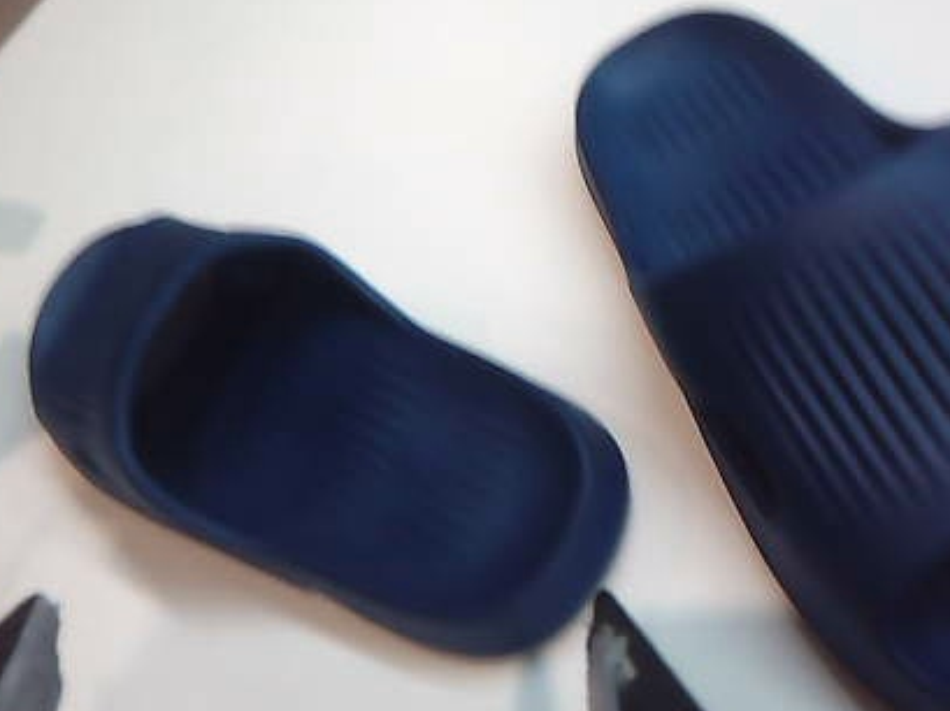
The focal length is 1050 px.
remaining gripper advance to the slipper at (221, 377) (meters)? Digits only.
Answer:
0.248
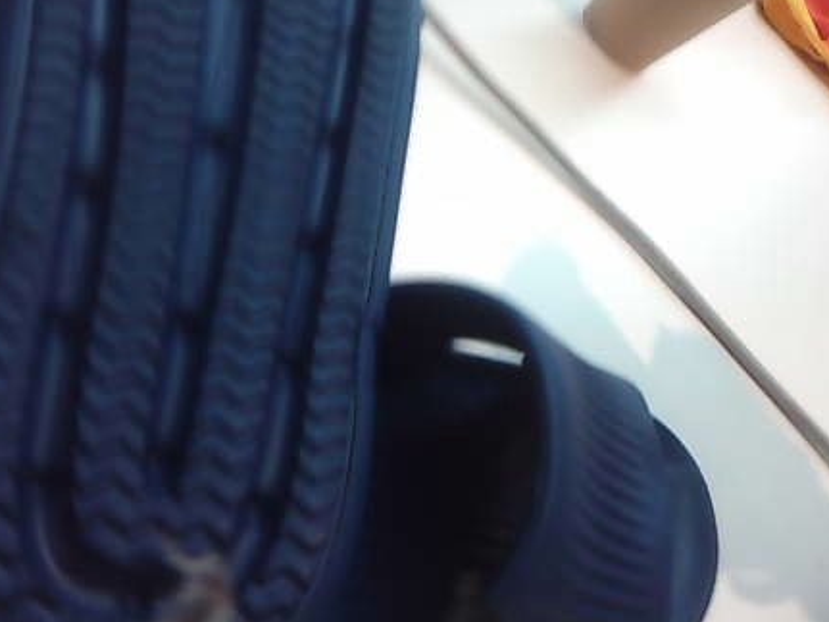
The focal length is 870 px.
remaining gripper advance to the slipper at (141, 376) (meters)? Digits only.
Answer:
0.076
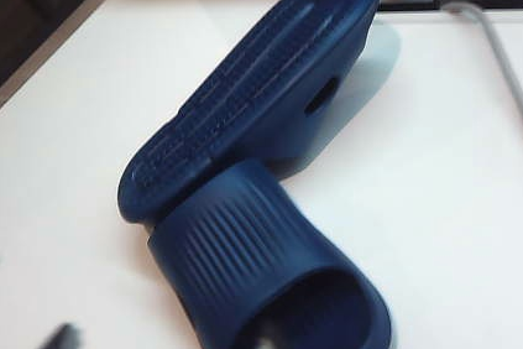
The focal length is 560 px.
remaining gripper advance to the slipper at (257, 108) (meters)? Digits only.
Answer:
0.296
